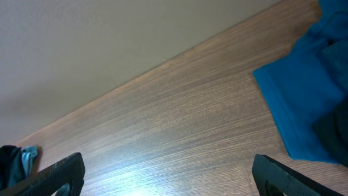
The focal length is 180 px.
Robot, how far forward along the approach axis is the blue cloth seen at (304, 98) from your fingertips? 17.8 centimetres
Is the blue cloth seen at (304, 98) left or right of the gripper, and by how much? 20.6 centimetres right
